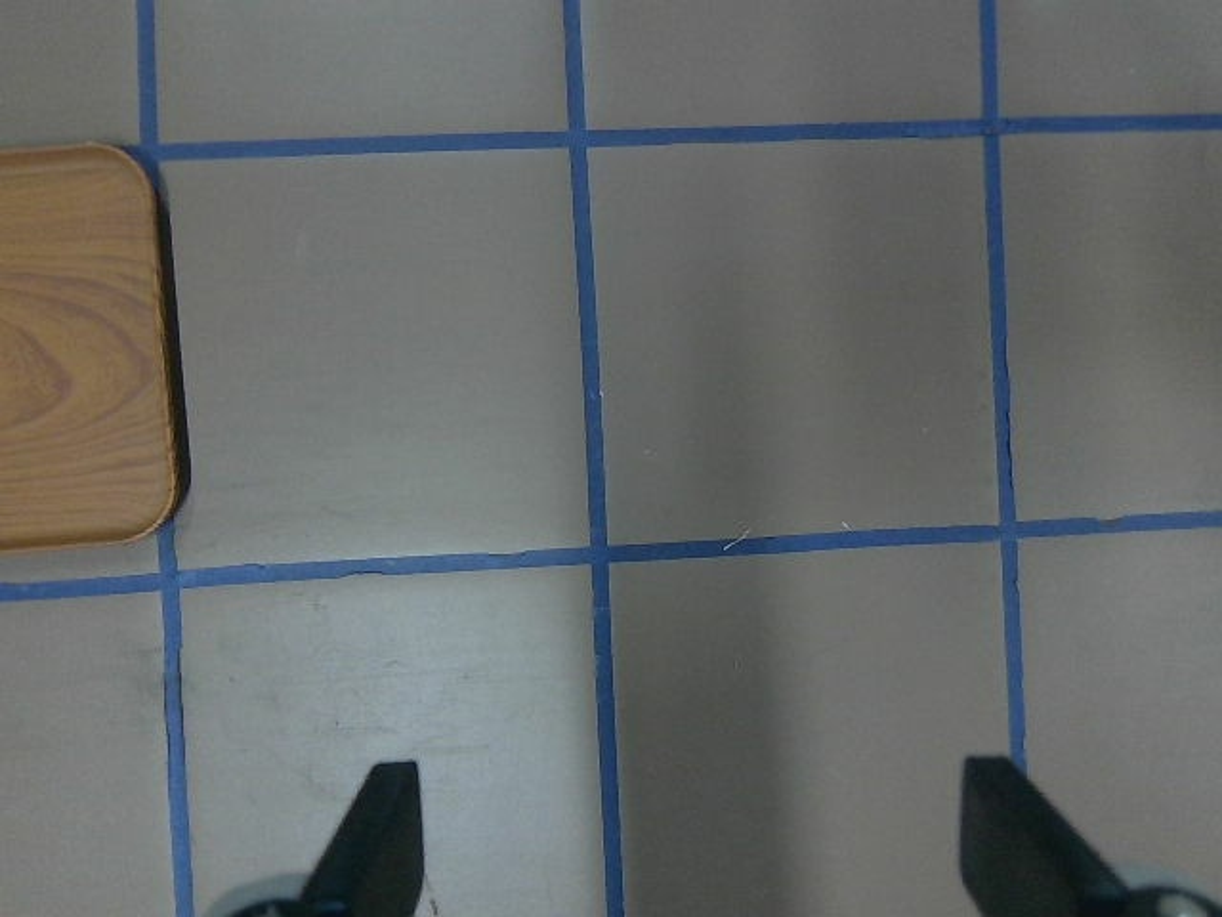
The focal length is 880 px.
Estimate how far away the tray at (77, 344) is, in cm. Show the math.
Actual size ≈ 22.3 cm
Opposite edges: (94, 144), (94, 543)
Size in pixels = 543 - 144 = 399 px
Distance from the camera = focal length * actual size / size in pixels = 880 * 22.3 / 399 = 49.2 cm
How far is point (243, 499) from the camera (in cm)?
49.9
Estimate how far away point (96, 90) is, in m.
0.496
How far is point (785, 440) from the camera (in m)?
0.515
